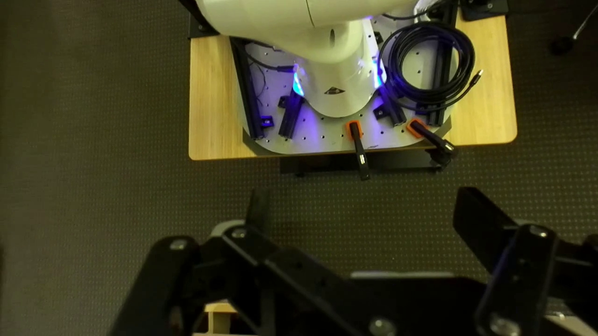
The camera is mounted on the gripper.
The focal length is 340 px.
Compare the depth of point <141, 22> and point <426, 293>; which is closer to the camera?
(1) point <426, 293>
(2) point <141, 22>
(1)
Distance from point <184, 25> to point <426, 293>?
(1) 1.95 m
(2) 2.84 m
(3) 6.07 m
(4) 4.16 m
(1)
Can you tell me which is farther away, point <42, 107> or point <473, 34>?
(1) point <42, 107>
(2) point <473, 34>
(1)
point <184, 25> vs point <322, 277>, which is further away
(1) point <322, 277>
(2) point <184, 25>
(2)
